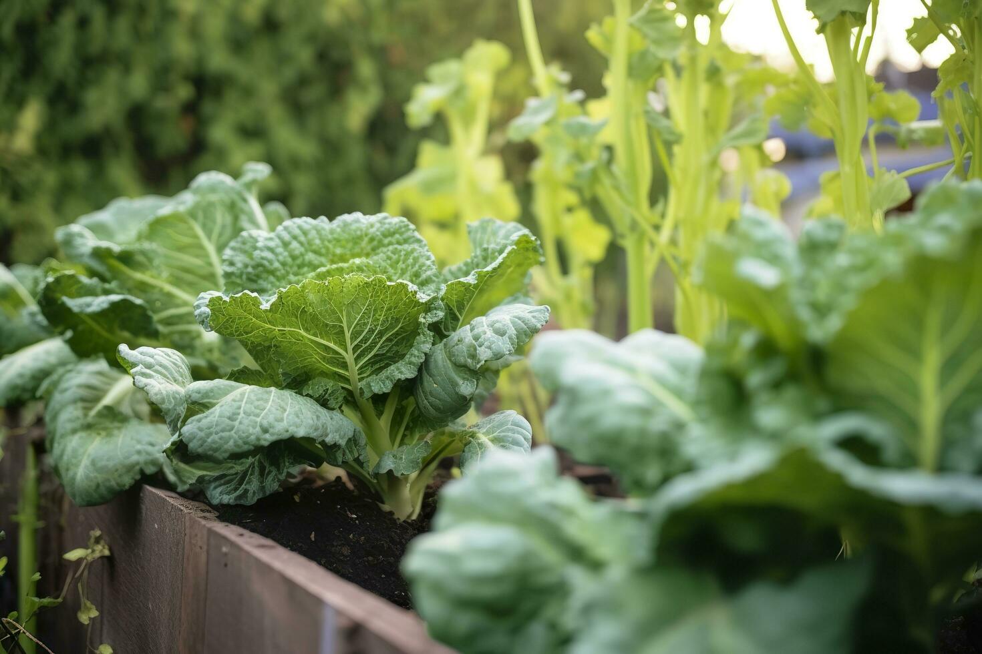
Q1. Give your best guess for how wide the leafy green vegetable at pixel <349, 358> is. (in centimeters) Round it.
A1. approximately 36 cm

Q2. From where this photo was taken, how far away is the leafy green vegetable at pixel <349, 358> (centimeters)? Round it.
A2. approximately 99 cm

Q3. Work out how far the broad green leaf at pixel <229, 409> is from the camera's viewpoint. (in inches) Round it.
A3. approximately 36 in

